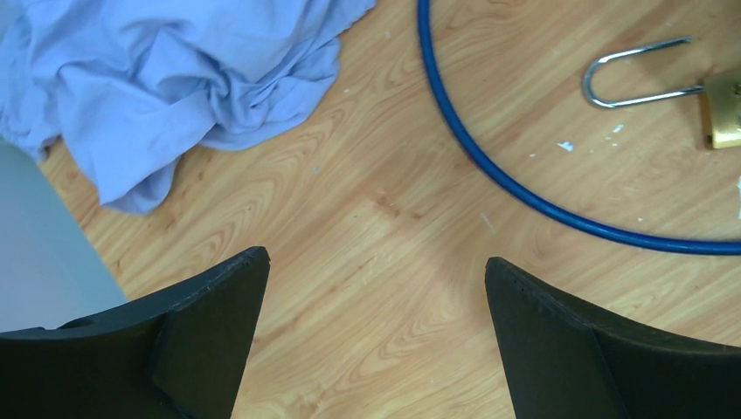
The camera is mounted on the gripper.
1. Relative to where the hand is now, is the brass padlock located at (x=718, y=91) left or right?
right
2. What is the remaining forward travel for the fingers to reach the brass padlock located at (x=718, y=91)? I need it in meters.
about 0.181 meters
